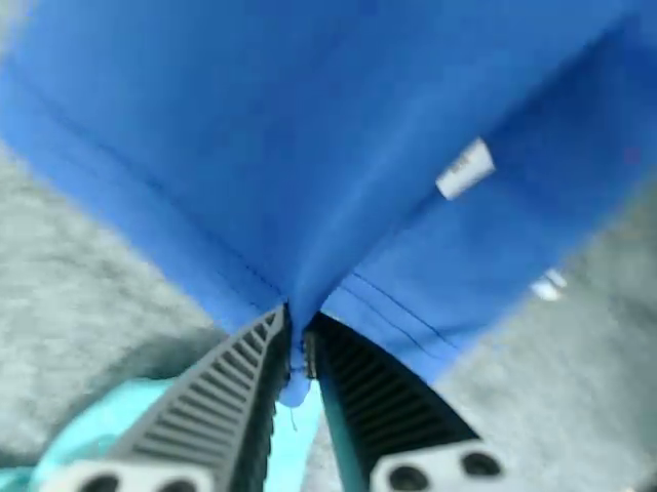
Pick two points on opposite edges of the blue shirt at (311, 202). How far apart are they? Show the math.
Actual size ≈ 17.2 cm
Edge pixels: (78, 202), (619, 202)
Size in pixels = 619 − 78 = 541 px
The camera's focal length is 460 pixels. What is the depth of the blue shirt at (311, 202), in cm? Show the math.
Distance from the camera = focal length × actual size / size in pixels = 460 × 17.2 / 541 = 14.6 cm
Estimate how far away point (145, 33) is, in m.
0.135
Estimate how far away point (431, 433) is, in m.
0.084
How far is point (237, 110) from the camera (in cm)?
13.9
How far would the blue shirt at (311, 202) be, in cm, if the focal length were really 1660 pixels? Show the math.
Distance from the camera = focal length × actual size / size in pixels = 1660 × 17.2 / 541 = 52.8 cm
